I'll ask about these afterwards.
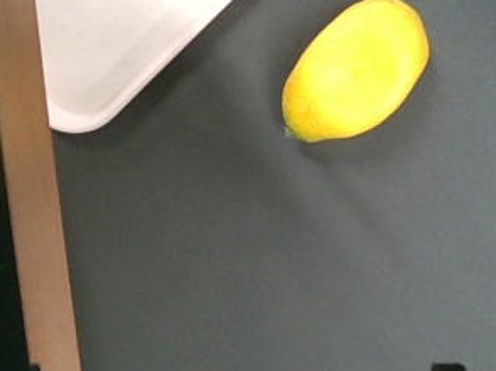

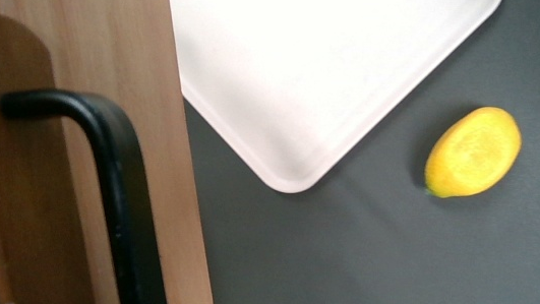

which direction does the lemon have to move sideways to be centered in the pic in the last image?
Left.
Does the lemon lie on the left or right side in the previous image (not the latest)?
Right.
